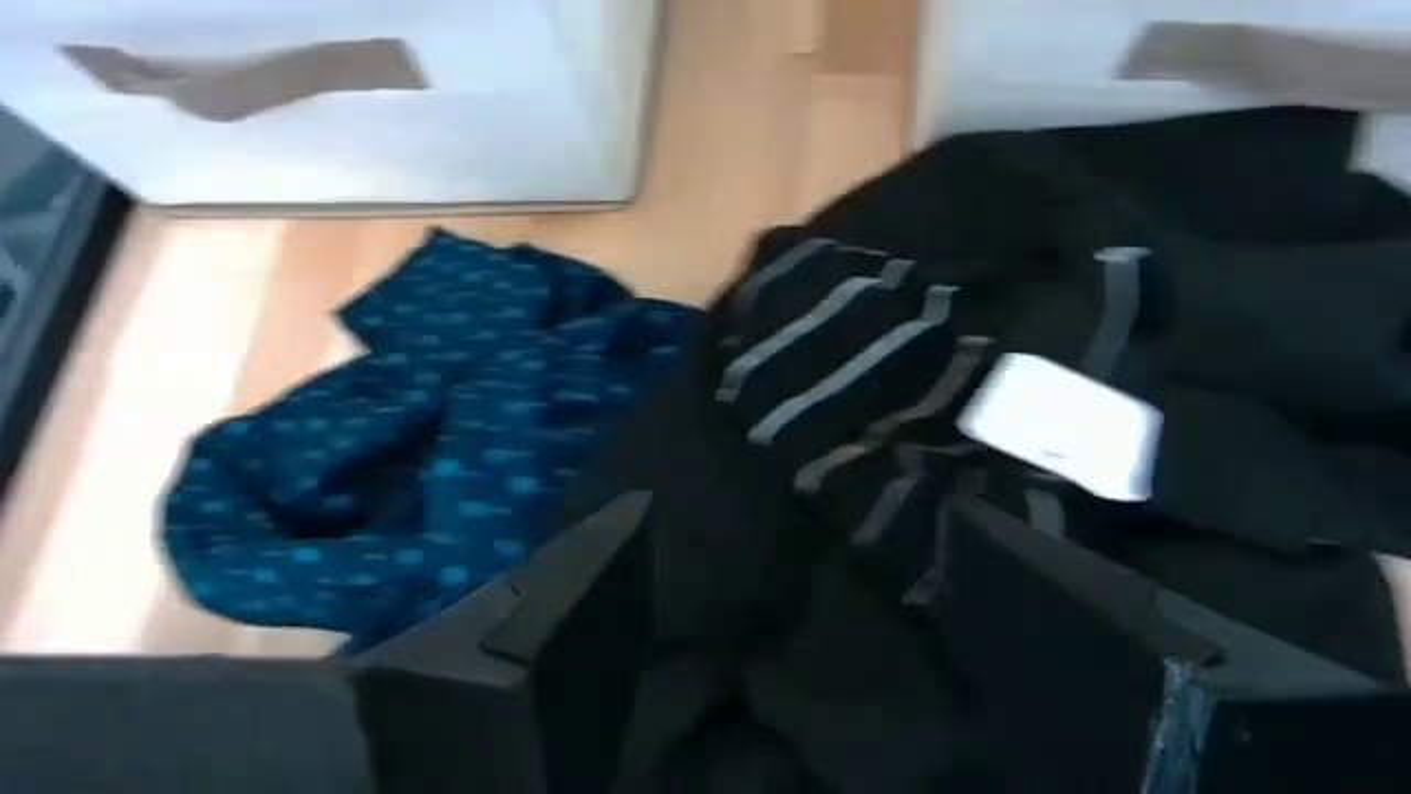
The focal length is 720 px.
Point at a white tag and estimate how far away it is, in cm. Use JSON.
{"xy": [1046, 415], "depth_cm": 17.4}
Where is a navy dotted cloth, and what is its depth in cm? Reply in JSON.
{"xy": [360, 497], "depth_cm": 24.8}
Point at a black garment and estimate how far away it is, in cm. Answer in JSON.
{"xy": [1218, 197], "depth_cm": 25.0}
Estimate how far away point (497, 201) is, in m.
0.370
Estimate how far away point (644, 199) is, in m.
0.371
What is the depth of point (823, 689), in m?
0.154
